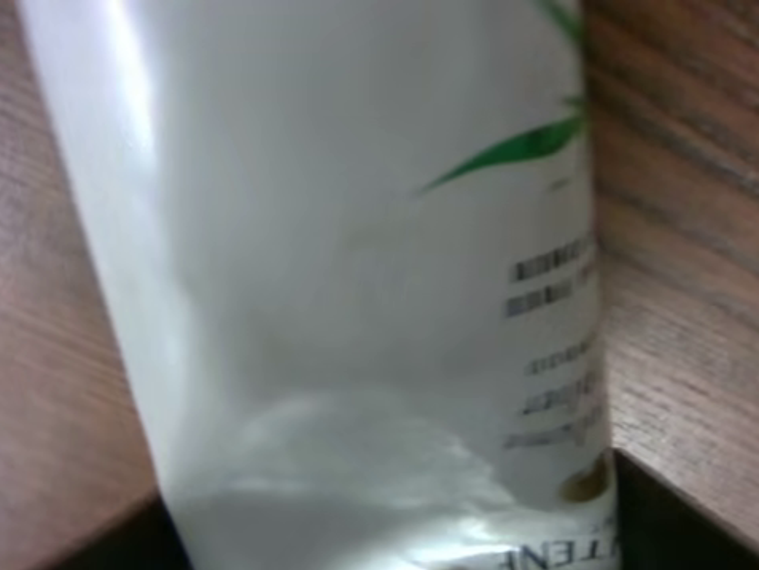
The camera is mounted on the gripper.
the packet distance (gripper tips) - 0.063 meters
